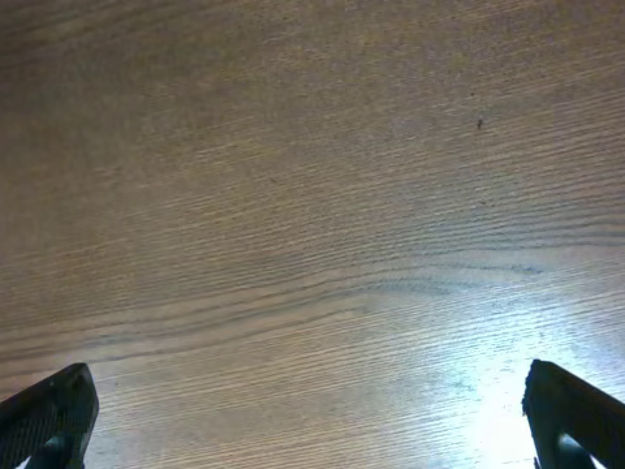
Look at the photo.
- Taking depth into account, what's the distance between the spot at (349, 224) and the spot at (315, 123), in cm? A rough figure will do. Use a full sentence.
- From the spot at (349, 224) to the spot at (315, 123) it is 6 centimeters.
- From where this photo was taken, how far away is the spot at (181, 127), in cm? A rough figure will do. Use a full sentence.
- Looking through the camera, the spot at (181, 127) is about 22 centimeters away.
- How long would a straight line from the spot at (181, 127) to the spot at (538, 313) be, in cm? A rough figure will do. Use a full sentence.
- distance from the spot at (181, 127) to the spot at (538, 313) is roughly 22 centimeters
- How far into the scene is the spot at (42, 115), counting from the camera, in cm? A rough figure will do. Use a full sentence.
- Seen from the camera, the spot at (42, 115) lies at a depth of 21 centimeters.
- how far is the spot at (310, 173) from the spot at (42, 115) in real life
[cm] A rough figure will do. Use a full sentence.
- The vector from the spot at (42, 115) to the spot at (310, 173) has a length of 14 centimeters.
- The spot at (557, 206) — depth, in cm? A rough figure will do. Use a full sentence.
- Judging by eye, the spot at (557, 206) is 23 centimeters from the camera.
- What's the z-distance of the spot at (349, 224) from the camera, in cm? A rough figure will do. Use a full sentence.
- The spot at (349, 224) sits 23 centimeters from the camera.
